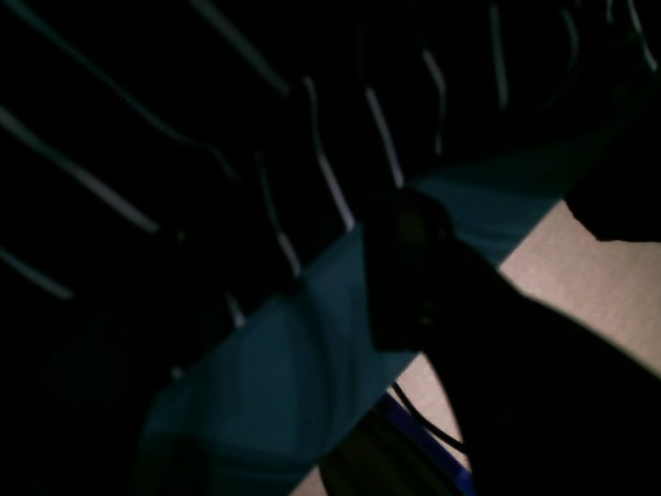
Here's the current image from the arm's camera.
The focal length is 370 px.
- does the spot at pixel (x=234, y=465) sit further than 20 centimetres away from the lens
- nope
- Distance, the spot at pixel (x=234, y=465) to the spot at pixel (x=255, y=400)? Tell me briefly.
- 2.5 centimetres
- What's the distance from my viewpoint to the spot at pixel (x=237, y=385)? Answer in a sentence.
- I'd estimate 13.7 centimetres.
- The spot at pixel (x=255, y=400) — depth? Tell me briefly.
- Approximately 14.0 centimetres.
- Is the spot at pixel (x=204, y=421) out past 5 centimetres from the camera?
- yep
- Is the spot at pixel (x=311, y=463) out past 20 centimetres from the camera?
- nope
